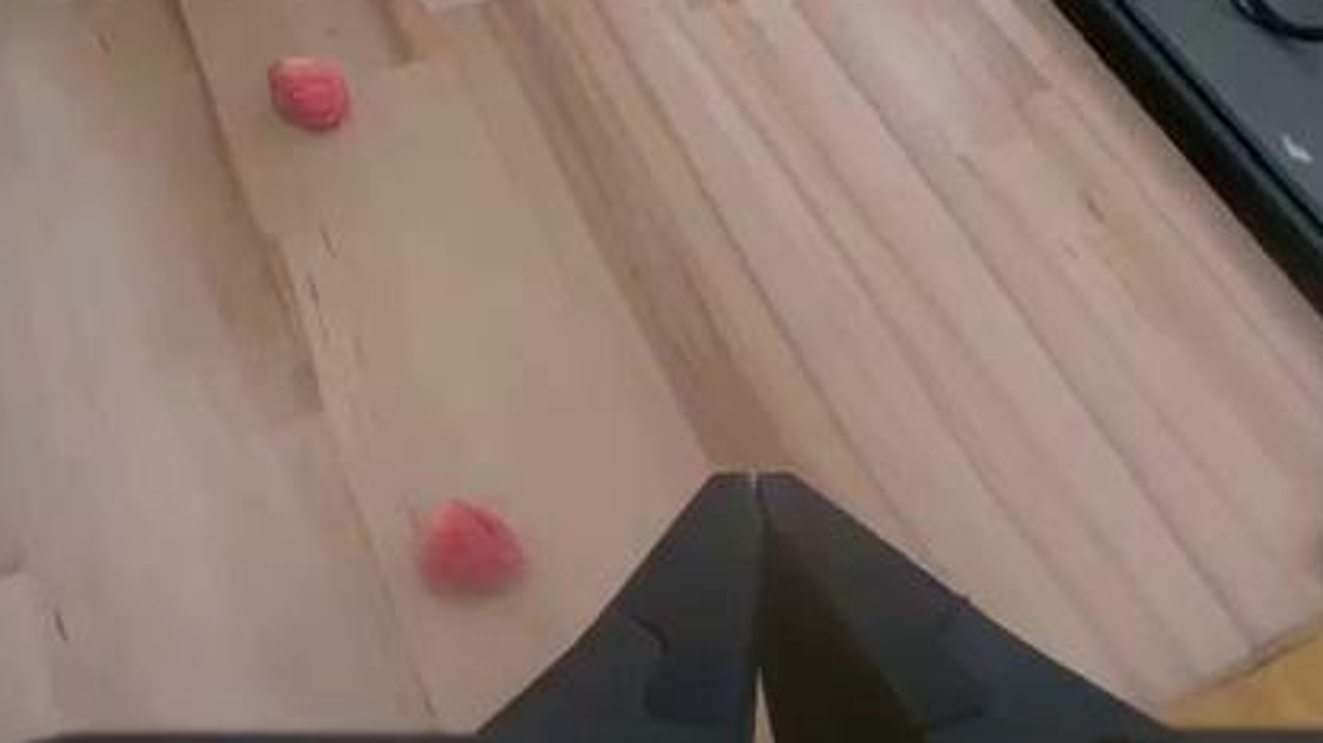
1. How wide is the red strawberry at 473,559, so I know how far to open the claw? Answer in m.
Something like 0.028 m.
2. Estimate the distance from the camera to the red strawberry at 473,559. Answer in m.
About 0.305 m from the camera.
